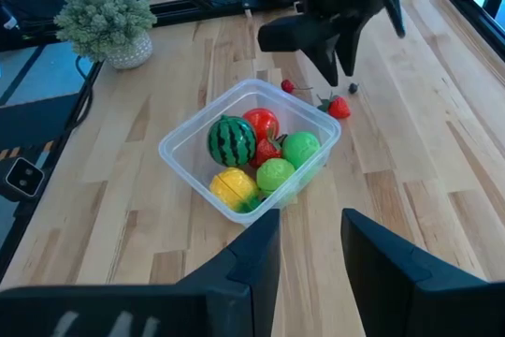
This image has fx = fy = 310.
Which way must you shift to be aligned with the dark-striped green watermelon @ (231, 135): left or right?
Relative to my fingers, the dark-striped green watermelon @ (231, 135) is on my left.
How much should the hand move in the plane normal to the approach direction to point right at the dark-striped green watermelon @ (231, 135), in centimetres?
Aligning the claw with the dark-striped green watermelon @ (231, 135) in the end effector's frame takes 8cm to the left and 4cm down.
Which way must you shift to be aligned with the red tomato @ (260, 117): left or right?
Relative to my fingers, the red tomato @ (260, 117) is on my left.
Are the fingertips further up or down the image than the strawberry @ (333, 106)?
The fingertips are further down in the image.
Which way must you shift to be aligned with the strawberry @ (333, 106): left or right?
Relative to my fingers, the strawberry @ (333, 106) is on my right.
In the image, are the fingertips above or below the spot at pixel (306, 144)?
In the image, the fingertips are below the spot at pixel (306, 144).
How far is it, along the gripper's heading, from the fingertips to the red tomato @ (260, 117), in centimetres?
The approach-axis offset between the TCP and the red tomato @ (260, 117) is 30cm.
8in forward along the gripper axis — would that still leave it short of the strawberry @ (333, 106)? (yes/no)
Yes
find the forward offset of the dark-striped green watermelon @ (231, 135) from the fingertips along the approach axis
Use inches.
The gripper's remaining advance to be level with the dark-striped green watermelon @ (231, 135) is 10in.
